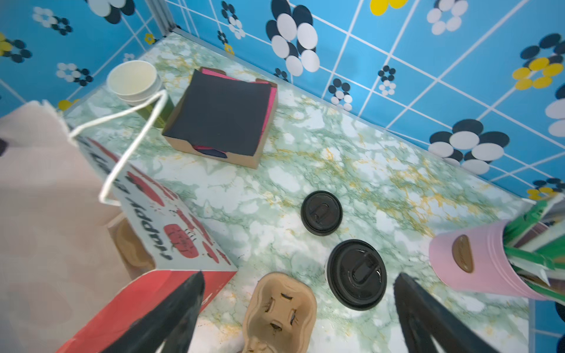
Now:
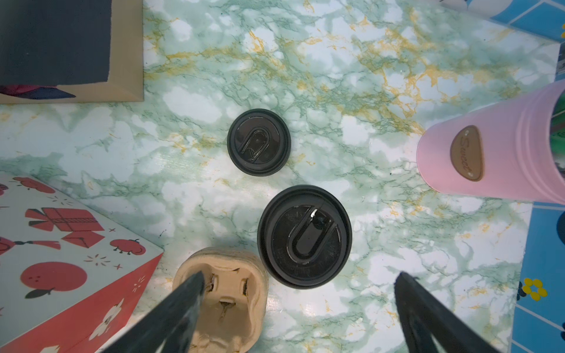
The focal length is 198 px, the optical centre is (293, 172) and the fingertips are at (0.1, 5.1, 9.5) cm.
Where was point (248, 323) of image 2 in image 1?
[295, 342]
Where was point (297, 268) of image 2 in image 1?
[353, 289]
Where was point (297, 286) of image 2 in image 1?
[349, 305]
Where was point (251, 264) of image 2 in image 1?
[309, 290]
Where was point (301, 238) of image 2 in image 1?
[357, 270]
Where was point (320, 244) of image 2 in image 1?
[368, 277]
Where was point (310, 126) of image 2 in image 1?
[355, 210]
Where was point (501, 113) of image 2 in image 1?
[478, 230]
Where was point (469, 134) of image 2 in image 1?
[462, 240]
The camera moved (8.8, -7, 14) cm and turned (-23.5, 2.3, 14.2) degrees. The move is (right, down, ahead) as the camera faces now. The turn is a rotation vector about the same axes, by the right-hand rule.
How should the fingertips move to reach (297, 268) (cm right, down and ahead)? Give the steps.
In image 1: (353, 289)
Lens distortion: small
With the camera's turn undone = (353, 289) rotated by (23.5, -2.3, -14.2) degrees = (352, 182)
Parallax in y = 182 - 268 = -86 px
Pixels from centre = 182 - 172 = 10 px
Depth = (focal length × move down - pixels from centre × move ahead) / parallax = (198 × (-7) - 10 × 14) / (-86) = (-1386 - 140) / (-86) = -1526 / (-86) = 17.7 cm
Right of the camera ≈ 0.3 cm
Down from the camera ≈ 8.1 cm
From the fingertips = (right, down, depth) - fingertips = (0.3, 8.1, 17.7) - (0.1, 5.1, 9.5) = (0.2, 3.0, 8.2) cm
Between the fingers? no
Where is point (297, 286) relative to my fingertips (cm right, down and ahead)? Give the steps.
In image 1: (349, 305)
Lens distortion: small
With the camera's turn undone = (349, 305) rotated by (23.5, -2.3, -14.2) degrees = (350, 195)
Parallax in y = 195 - 286 = -91 px
Pixels from centre = 195 - 172 = 23 px
Depth = (focal length × move down - pixels from centre × move ahead) / parallax = (198 × (-7) - 23 × 14) / (-91) = (-1386 - 322) / (-91) = -1708 / (-91) = 18.8 cm
Right of the camera ≈ 0.4 cm
Down from the camera ≈ 10.1 cm
From the fingertips = (right, down, depth) - fingertips = (0.4, 10.1, 18.8) - (0.1, 5.1, 9.5) = (0.3, 5.0, 9.3) cm
Between the fingers? no
